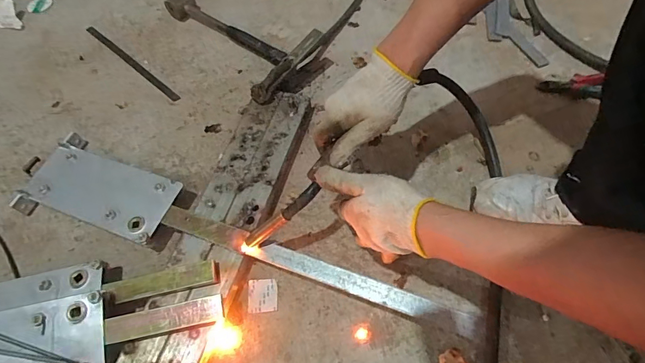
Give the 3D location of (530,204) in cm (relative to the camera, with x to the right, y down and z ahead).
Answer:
(27.4, 3.0, 50.4)

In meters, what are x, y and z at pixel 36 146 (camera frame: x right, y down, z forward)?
(-0.491, -0.059, 0.658)

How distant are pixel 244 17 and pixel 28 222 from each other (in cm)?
54.4

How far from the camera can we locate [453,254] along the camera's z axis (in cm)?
36.3

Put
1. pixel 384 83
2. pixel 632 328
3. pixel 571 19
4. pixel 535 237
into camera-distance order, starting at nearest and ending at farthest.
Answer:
pixel 632 328 → pixel 535 237 → pixel 384 83 → pixel 571 19

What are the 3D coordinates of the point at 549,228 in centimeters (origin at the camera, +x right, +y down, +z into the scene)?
(19.4, 4.0, 32.8)

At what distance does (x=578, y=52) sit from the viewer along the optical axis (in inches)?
28.74

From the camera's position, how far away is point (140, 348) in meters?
0.47

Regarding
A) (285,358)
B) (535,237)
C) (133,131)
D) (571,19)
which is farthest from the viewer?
(571,19)

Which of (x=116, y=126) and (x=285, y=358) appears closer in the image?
(x=285, y=358)

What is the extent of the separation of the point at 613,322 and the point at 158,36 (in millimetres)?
849

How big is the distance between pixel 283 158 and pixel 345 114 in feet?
0.60

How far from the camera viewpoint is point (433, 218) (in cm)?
37.3

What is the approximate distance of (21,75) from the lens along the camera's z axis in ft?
2.41

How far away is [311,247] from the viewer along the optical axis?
0.57m

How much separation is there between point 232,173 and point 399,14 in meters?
0.51

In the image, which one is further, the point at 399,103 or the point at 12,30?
the point at 12,30

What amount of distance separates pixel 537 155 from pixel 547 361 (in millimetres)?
304

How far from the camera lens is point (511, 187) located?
0.52 m

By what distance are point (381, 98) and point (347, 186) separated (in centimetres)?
11.0

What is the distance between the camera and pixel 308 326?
20.22 inches

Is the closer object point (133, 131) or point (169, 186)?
point (169, 186)

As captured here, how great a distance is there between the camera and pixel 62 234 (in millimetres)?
583
